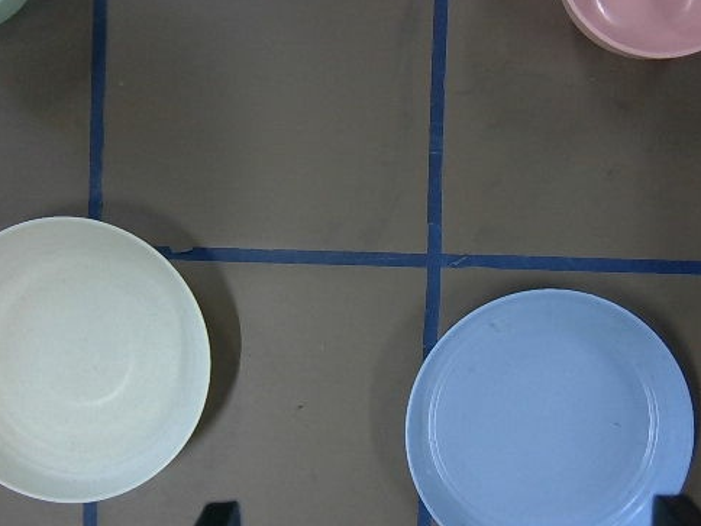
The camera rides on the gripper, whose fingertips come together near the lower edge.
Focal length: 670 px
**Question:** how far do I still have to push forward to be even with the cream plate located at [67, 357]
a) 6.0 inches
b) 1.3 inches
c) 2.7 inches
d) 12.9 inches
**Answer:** d)

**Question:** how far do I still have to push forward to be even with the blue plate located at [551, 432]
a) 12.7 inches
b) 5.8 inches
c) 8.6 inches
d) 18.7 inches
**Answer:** a)

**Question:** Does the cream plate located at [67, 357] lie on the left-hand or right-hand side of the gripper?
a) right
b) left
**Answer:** b)

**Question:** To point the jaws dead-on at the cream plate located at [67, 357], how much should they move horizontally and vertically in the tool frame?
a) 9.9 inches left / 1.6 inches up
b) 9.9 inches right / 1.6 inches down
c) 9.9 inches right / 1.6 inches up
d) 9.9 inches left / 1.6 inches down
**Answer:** d)

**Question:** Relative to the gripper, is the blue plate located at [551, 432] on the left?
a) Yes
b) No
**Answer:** b)

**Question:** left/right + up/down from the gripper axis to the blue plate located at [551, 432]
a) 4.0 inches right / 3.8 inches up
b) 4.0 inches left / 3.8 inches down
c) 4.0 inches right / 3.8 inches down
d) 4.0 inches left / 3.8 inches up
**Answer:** c)

